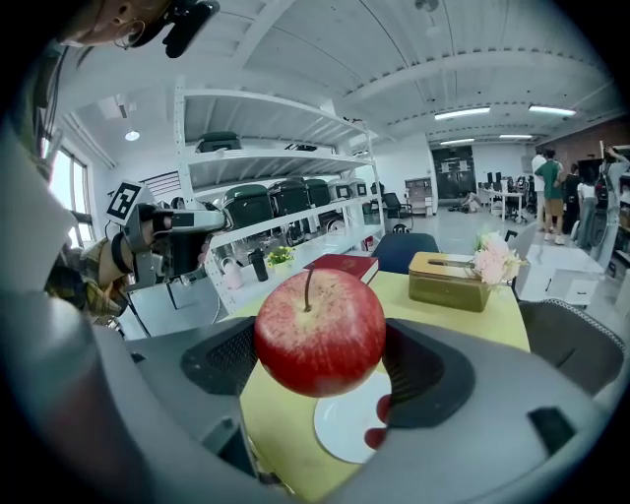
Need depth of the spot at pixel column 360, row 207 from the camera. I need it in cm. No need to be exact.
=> 228 centimeters
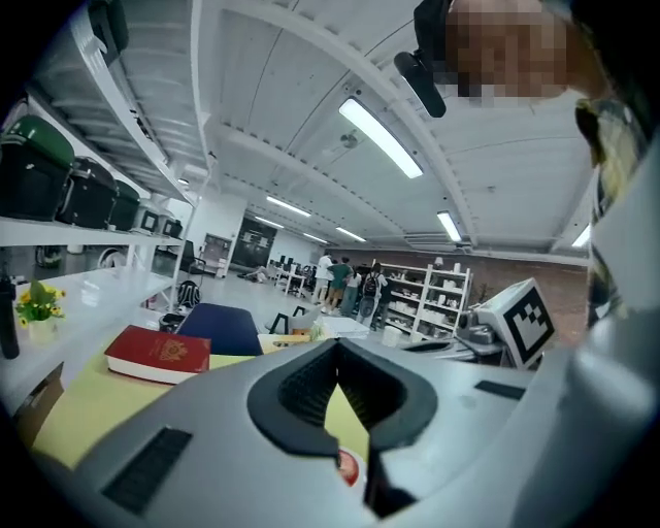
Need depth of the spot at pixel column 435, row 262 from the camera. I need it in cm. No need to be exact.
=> 359 centimeters
